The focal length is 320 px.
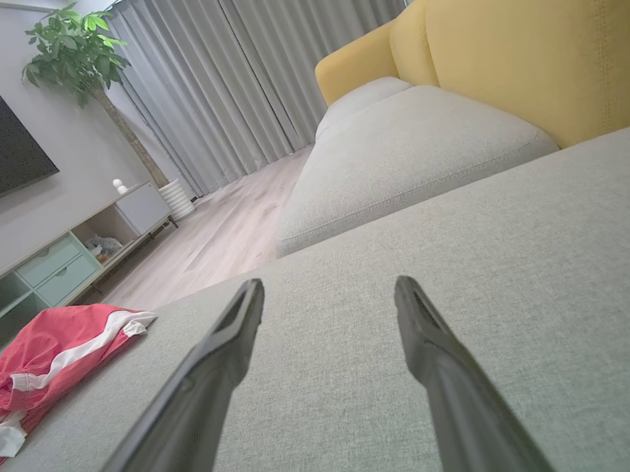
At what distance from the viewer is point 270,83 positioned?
3470mm

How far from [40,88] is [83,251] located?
62.68 inches

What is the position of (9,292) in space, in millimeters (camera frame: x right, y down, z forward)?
(-1768, 322, 1838)

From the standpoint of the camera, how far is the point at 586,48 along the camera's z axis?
1.460 feet

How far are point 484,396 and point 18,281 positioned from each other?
2434 mm

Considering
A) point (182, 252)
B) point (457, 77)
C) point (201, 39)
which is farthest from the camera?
point (201, 39)

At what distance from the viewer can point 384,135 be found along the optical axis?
834 mm

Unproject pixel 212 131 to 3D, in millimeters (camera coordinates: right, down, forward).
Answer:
(-1136, -1162, 3739)

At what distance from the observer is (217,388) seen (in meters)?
0.069

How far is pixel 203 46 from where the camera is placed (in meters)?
3.386

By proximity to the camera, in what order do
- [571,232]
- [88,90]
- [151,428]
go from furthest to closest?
[88,90] → [571,232] → [151,428]

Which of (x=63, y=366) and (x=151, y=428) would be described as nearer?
(x=151, y=428)

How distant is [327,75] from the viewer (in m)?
2.672

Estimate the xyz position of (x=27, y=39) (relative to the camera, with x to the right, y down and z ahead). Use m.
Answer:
(-2.394, -1.639, 2.750)

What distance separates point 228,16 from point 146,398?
12.335 feet

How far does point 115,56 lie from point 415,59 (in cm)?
255.7

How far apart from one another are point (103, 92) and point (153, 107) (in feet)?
2.290

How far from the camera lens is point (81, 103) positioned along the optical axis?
3004 mm

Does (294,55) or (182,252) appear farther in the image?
(294,55)

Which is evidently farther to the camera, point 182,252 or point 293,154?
point 293,154

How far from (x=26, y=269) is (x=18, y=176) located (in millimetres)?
810

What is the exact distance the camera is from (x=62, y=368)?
38.8 centimetres

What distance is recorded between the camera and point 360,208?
607 millimetres
